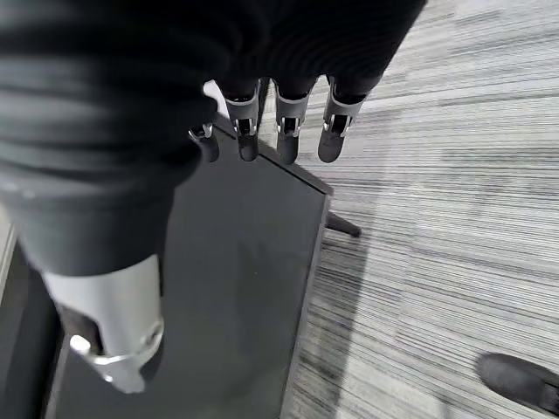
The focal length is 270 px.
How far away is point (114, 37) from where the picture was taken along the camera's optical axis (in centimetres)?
4.5

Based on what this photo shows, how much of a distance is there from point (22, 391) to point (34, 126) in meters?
0.23

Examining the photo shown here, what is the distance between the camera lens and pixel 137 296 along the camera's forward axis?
0.07 m

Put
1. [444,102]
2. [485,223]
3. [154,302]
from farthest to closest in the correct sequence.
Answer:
[444,102] > [485,223] > [154,302]

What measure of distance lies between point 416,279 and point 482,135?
1.052 ft

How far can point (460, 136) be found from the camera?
1.916ft

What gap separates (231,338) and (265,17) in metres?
0.34

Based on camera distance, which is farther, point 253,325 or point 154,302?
point 253,325

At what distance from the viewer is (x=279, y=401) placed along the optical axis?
444 millimetres

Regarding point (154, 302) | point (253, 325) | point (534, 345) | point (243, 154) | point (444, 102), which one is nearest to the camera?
point (154, 302)

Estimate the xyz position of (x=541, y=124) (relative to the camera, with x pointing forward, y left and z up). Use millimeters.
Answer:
(506, -508, 181)

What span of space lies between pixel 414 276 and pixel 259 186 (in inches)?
17.09

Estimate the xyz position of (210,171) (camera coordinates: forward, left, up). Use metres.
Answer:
(0.282, 0.057, 0.052)

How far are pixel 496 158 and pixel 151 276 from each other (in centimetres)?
68.3

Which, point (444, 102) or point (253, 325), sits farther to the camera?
point (444, 102)

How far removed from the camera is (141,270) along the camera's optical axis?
2.64 inches

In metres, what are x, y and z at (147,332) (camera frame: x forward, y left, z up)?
(0.074, 0.032, -0.029)

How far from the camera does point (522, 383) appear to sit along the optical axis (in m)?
0.44

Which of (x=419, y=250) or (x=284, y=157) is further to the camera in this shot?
(x=419, y=250)

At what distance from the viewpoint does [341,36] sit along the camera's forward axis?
0.07m

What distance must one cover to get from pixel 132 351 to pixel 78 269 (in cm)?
2.8

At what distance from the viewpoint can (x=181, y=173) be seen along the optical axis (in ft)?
0.23

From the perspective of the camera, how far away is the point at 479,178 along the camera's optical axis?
550 millimetres
